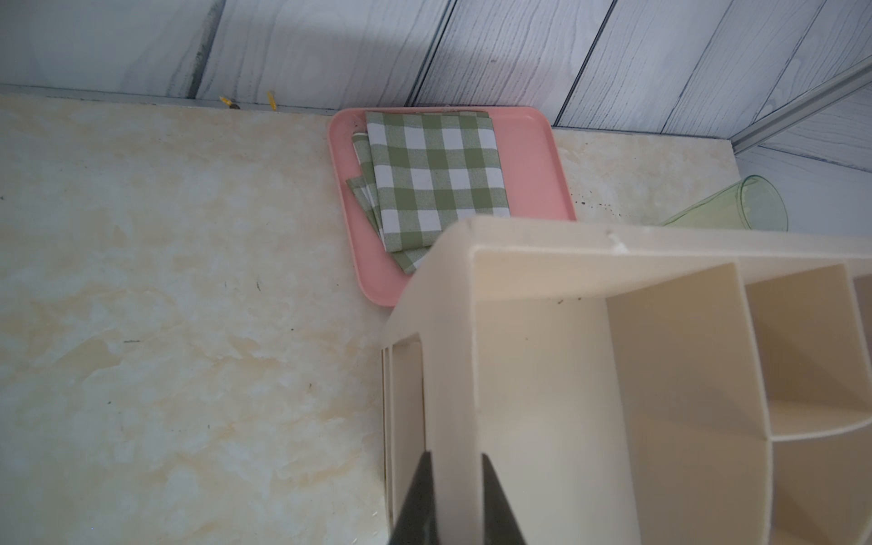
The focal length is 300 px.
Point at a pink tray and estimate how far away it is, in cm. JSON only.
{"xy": [537, 191], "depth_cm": 41.8}
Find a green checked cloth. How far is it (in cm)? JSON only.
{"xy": [437, 171], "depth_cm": 35.8}
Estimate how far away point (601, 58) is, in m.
0.369
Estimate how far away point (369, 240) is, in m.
0.332
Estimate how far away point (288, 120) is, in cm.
33.5
